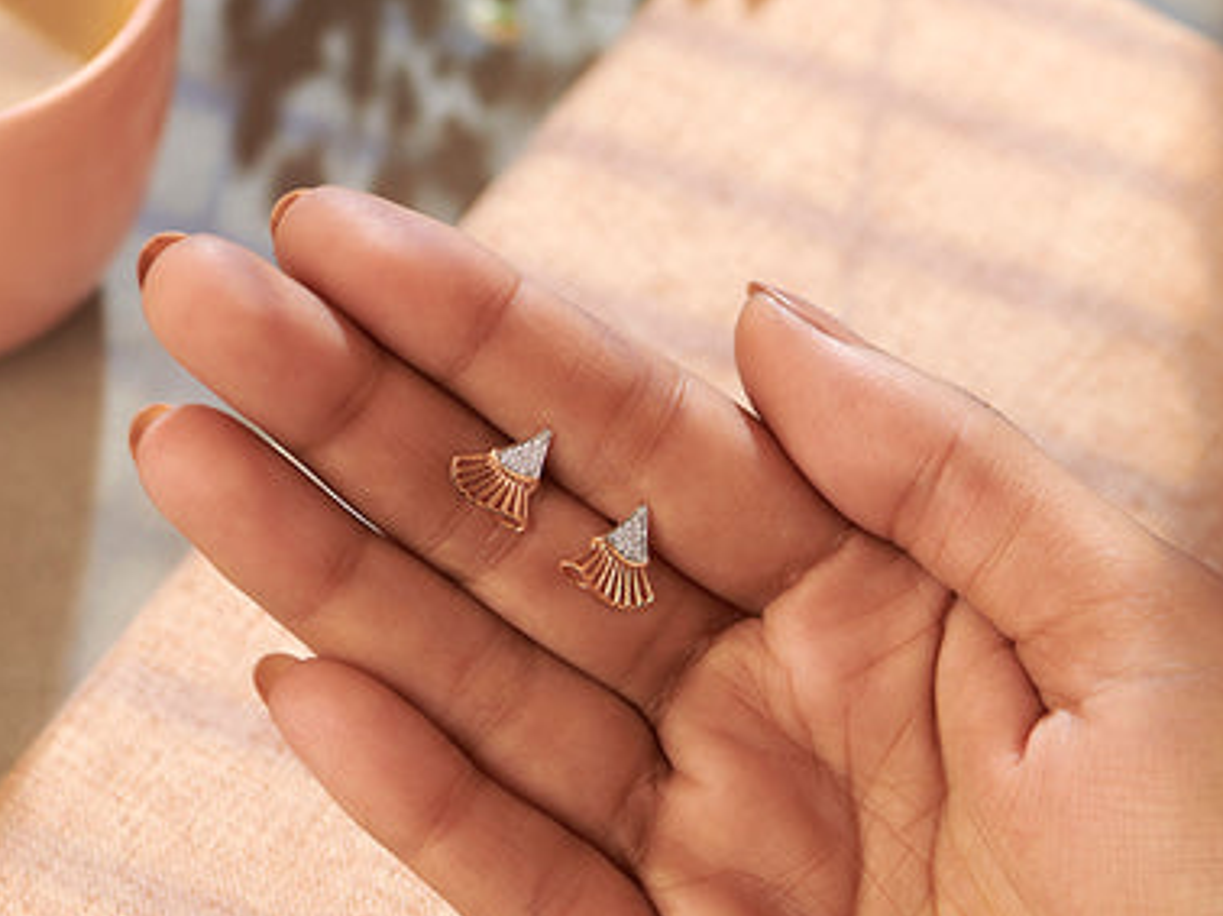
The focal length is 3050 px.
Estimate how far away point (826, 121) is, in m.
0.413
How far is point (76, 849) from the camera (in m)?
0.357
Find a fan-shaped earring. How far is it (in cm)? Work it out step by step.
Pixel: (503, 477)
Edges: (467, 496), (548, 448)
Span in the image = sqrt((548 - 467)^2 + (496 - 448)^2) = 94 px
True span: about 1.1 cm
Distance from the camera = focal length * true span / span in the image = 3050 * 1.1 / 94 = 35.7 cm
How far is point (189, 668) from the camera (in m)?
0.368
